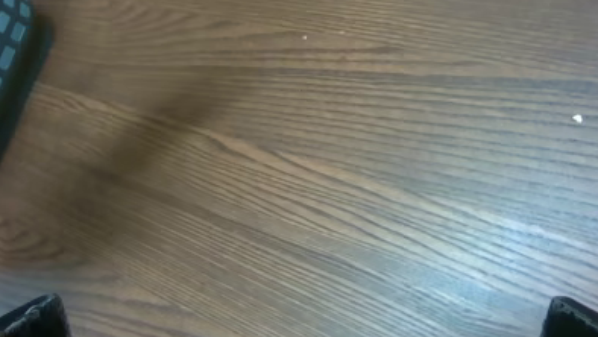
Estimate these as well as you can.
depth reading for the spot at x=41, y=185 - 55.9 cm
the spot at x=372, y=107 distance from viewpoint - 43.1 cm
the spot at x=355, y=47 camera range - 45.2 cm
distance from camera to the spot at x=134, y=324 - 47.0 cm
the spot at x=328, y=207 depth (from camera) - 42.5 cm
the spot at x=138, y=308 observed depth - 47.1 cm
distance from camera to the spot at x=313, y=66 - 46.4 cm
